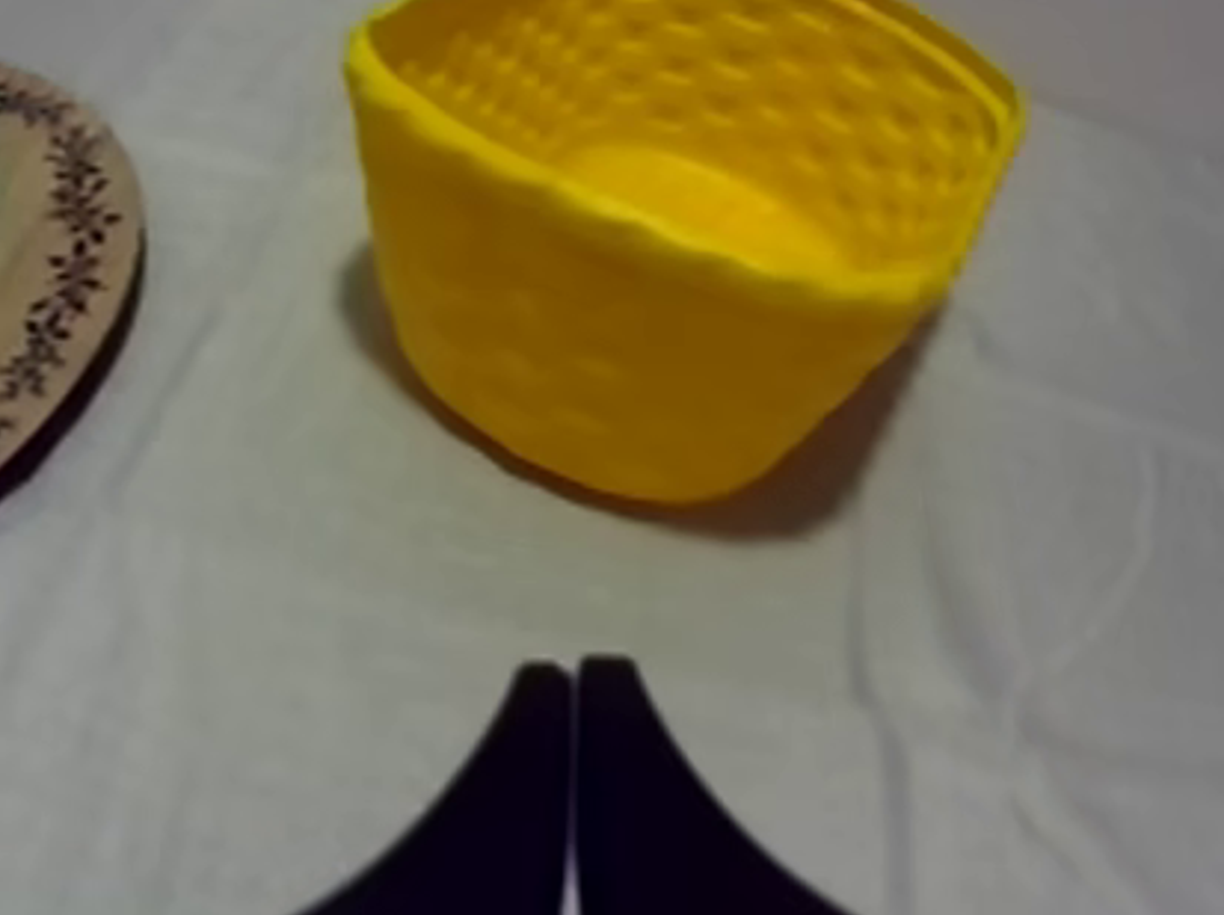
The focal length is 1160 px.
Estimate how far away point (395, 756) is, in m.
0.274
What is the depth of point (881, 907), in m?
0.273
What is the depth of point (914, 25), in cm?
40.9
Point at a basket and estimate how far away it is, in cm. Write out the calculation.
Position in the image: (600, 318)
Endpoints: (347, 63), (921, 325)
Apparent size = √((921 - 347)² + (325 - 63)²) = 631 px
Real size ≈ 16.7 cm
Distance from the camera = focal length × real size / apparent size = 1160 × 16.7 / 631 = 30.7 cm
